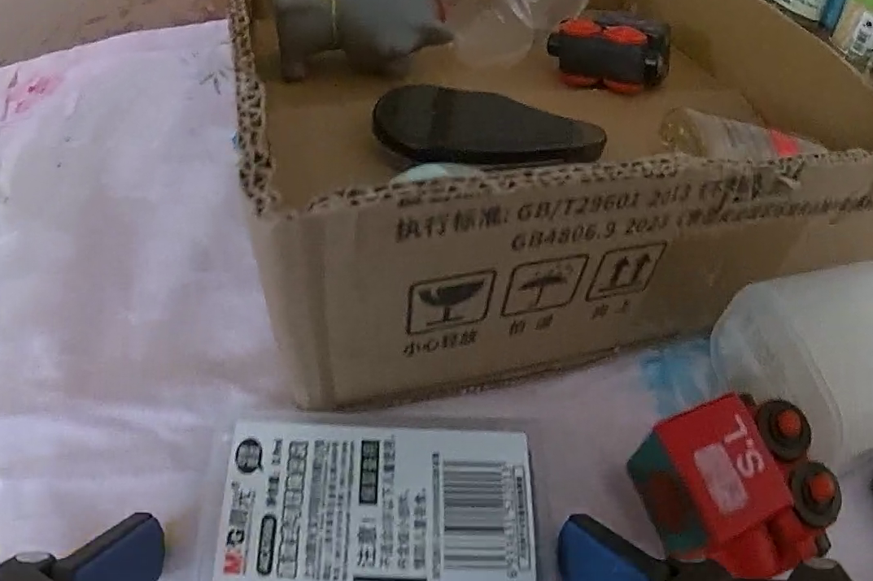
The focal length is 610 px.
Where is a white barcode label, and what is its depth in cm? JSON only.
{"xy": [325, 510], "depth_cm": 14.6}
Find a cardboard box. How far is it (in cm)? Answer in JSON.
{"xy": [398, 290], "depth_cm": 12.7}
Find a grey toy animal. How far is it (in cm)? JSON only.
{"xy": [379, 19], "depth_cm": 21.0}
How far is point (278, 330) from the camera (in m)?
0.137
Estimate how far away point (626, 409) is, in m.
0.170
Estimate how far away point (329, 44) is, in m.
0.224
